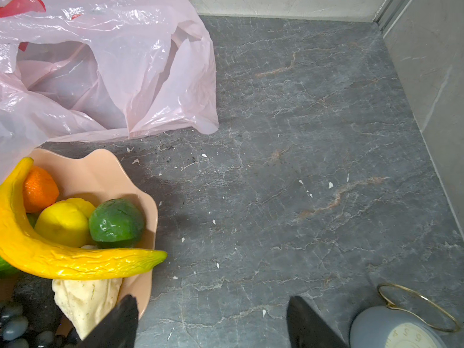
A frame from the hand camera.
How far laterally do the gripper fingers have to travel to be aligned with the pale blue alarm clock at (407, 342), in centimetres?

From here, 20.8 cm right.

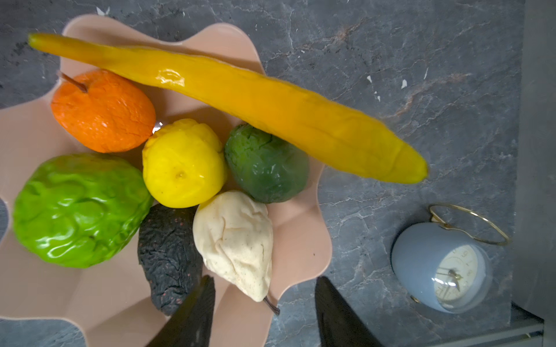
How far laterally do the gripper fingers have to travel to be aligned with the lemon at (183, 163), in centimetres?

From here, 5.6 cm left.

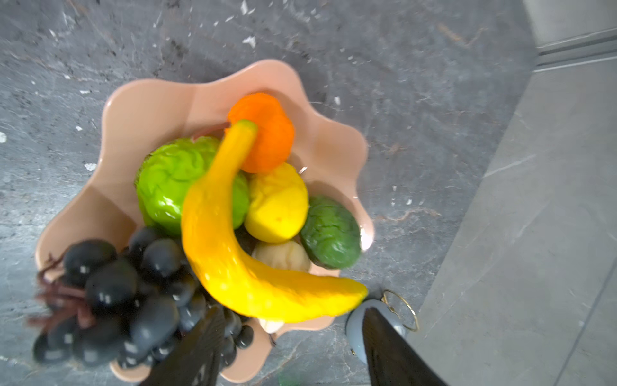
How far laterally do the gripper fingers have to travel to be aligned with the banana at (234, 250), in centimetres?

From here, 3.3 cm left.

